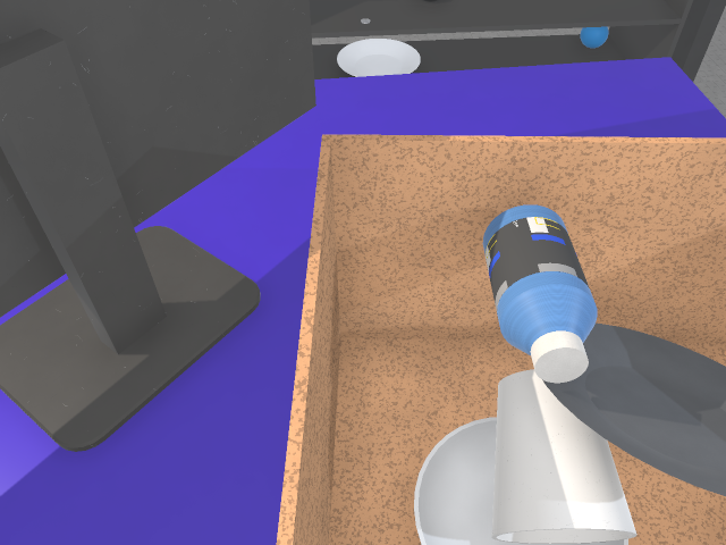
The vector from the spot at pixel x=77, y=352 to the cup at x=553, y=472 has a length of 411 millimeters.
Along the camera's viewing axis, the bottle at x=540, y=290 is 368 millimeters out.
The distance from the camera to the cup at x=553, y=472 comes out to 381 millimeters.
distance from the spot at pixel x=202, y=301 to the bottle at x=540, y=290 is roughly 344 millimeters
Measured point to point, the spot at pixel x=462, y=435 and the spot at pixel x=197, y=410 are 221 millimeters apart.
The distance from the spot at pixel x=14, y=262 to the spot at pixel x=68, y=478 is 171 millimeters.
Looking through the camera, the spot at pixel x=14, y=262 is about 458 millimeters away.
